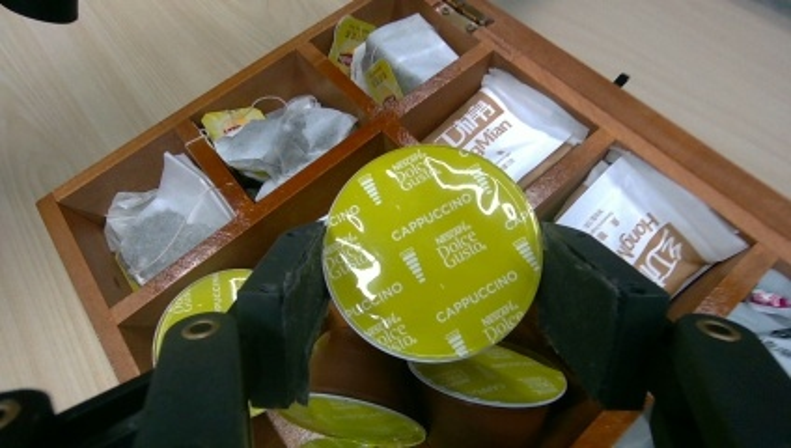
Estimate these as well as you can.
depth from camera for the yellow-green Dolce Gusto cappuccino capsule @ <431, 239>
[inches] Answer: about 3.3 in
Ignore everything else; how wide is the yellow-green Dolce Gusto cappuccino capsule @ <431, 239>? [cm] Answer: about 4.6 cm
